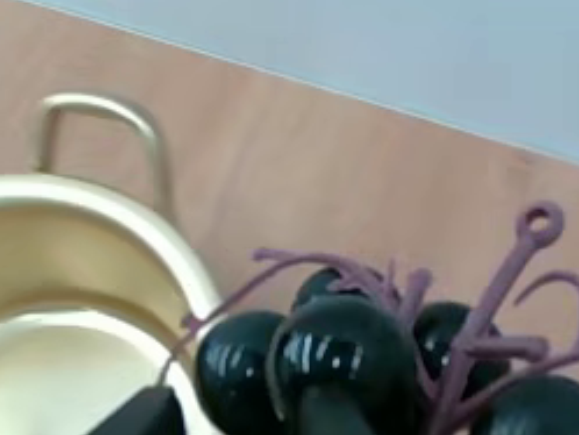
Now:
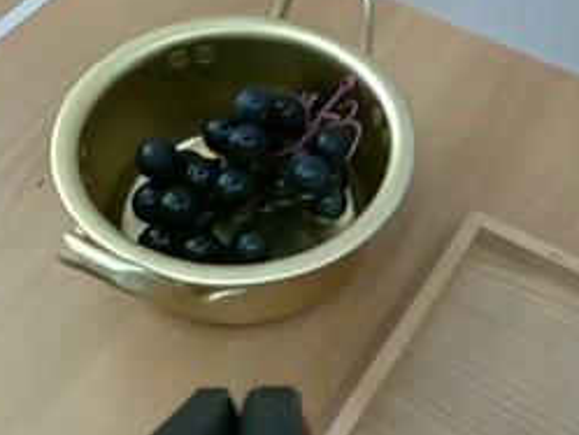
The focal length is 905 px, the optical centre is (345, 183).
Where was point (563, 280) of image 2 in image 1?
out of view
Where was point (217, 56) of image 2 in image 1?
out of view
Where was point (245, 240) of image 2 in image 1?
out of view
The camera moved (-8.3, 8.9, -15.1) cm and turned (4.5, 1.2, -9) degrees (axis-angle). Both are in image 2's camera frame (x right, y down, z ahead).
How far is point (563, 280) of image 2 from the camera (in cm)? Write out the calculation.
Match in image 1: out of view, so can't triangulate
Depth by eye ≈ 43.8 cm
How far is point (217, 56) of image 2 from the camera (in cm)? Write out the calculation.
Match in image 1: out of view, so can't triangulate
Depth by eye ≈ 47.0 cm
